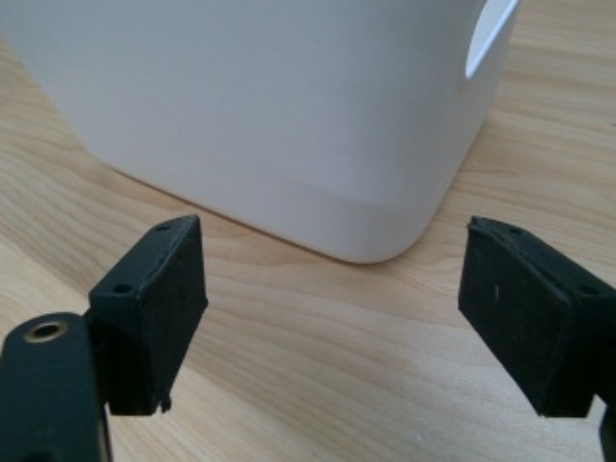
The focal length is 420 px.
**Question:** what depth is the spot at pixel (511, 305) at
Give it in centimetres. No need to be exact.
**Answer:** Roughly 8 centimetres.

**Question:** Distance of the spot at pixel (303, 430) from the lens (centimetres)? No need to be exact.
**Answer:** Depth: 17 centimetres.

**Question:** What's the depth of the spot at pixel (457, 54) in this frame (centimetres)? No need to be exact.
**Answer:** Roughly 13 centimetres.

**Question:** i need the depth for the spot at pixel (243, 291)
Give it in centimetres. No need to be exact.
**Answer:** Somewhere near 22 centimetres.

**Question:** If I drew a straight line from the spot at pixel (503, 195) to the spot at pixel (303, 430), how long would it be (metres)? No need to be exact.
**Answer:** approx 0.16 metres

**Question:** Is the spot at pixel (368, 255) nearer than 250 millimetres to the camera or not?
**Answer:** yes

